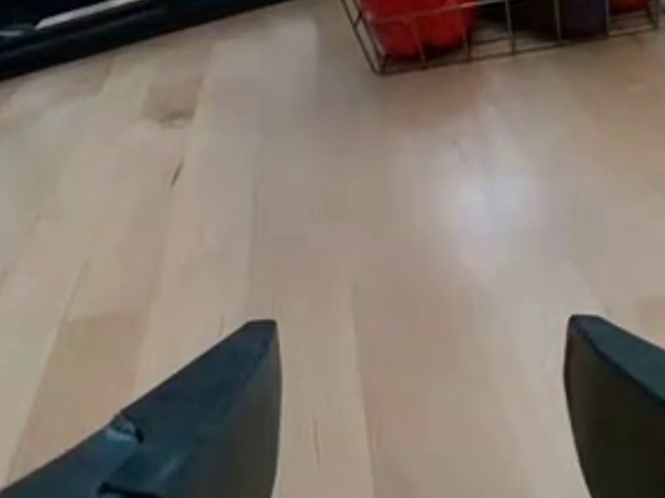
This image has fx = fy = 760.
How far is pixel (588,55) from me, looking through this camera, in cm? 44.8 centimetres
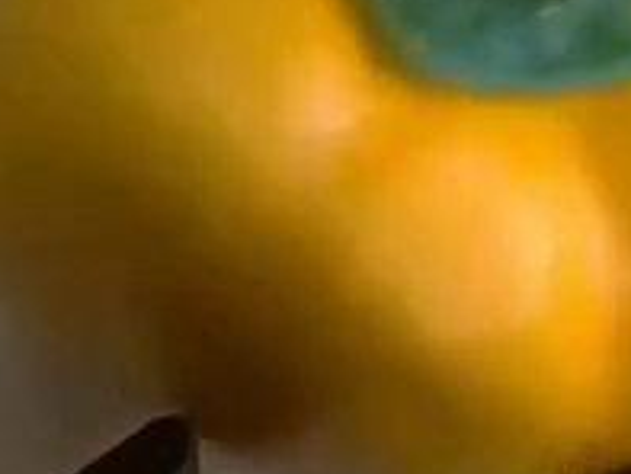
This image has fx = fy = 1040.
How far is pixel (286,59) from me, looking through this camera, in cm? 6.9 centimetres
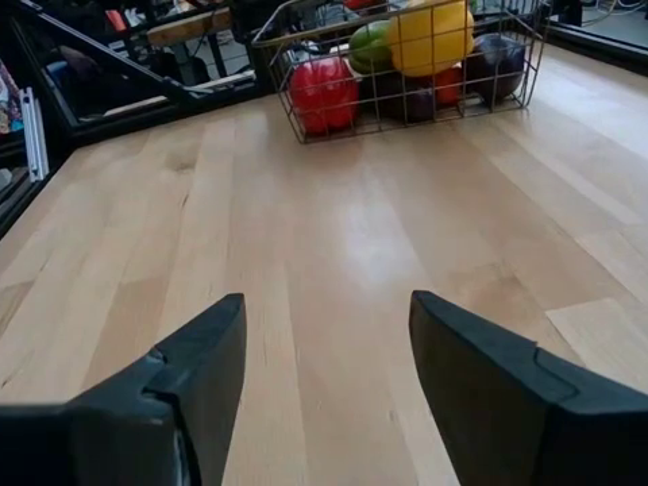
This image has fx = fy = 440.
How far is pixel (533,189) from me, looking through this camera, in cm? 34.5 centimetres
